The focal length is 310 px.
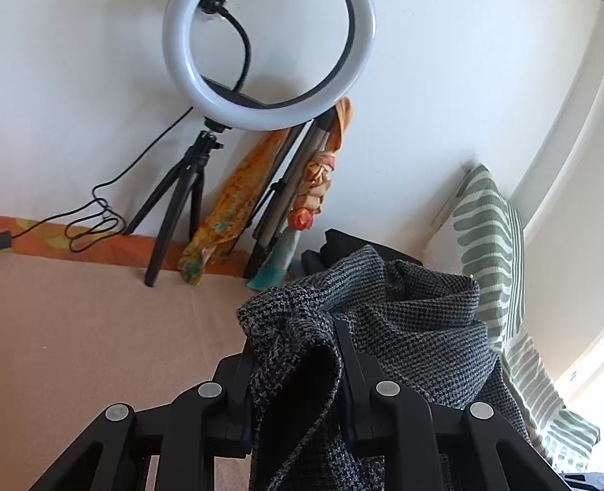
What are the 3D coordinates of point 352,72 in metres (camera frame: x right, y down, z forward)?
(0.064, -0.219, 0.345)

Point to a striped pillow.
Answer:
(486, 228)

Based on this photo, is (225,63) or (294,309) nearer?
(294,309)

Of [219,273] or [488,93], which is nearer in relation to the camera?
[219,273]

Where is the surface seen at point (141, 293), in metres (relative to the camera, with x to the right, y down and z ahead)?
(-0.200, 0.059, 0.347)

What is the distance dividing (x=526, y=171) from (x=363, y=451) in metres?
1.35

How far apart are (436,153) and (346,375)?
70.9 centimetres

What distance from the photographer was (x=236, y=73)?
1.170 ft

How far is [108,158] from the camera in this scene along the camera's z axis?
0.34m

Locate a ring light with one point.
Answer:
(268, 31)

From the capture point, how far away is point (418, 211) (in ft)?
2.53

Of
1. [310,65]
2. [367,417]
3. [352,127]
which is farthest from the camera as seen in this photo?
[352,127]

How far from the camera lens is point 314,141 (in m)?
0.41

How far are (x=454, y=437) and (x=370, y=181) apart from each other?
0.59 m

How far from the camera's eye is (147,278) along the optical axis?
0.36m

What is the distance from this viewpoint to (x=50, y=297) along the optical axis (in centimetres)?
25.7

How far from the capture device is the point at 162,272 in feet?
1.30

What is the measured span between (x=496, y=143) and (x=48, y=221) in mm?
1096

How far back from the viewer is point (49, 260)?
0.29 meters
